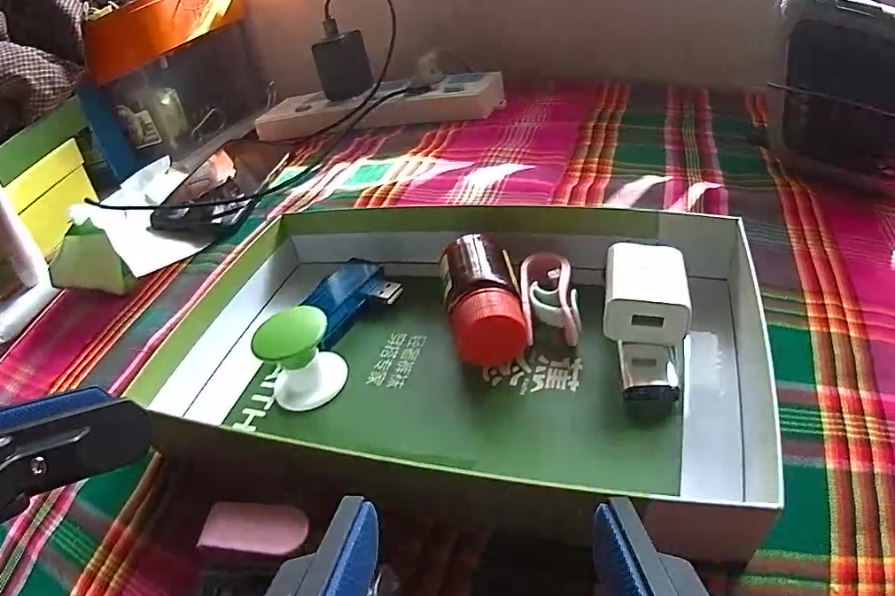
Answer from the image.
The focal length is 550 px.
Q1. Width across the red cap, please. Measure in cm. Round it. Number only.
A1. 3

